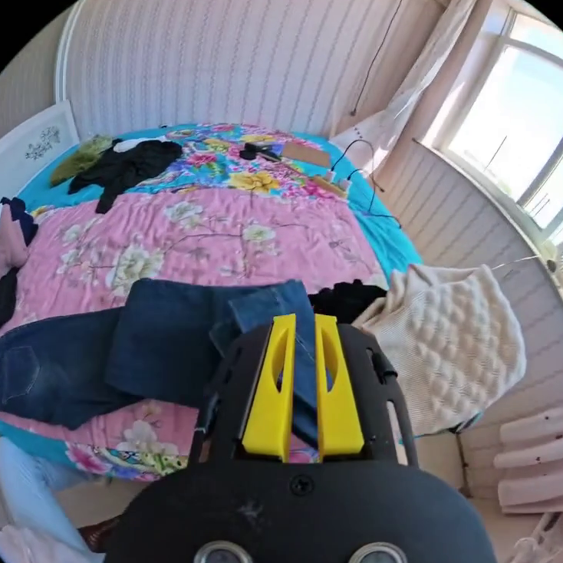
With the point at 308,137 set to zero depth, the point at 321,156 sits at -207 millimeters.
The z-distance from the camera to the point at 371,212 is 878 millimeters.
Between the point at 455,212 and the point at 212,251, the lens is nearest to the point at 212,251.
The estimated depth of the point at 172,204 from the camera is 682 millimeters.
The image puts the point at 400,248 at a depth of 757 millimeters.
